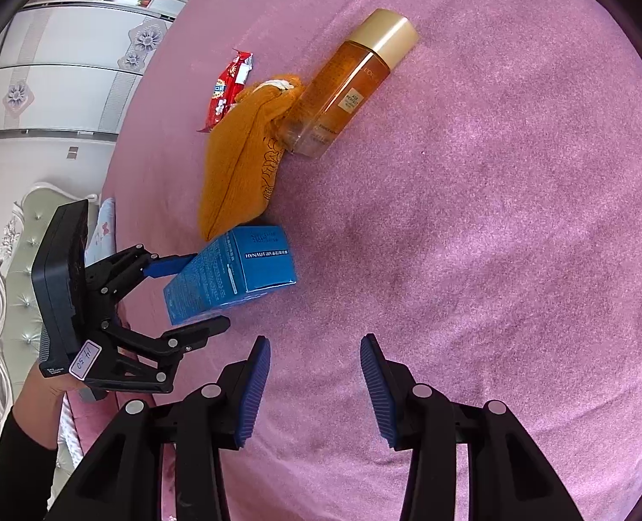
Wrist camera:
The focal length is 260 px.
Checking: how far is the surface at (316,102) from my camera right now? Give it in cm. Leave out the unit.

15

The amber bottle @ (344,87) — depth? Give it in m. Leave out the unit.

0.14

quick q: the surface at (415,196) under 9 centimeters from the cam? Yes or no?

No

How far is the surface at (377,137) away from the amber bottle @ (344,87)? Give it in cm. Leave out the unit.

4

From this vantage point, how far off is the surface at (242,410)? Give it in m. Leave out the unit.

0.07

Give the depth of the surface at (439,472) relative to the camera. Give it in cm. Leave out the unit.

4

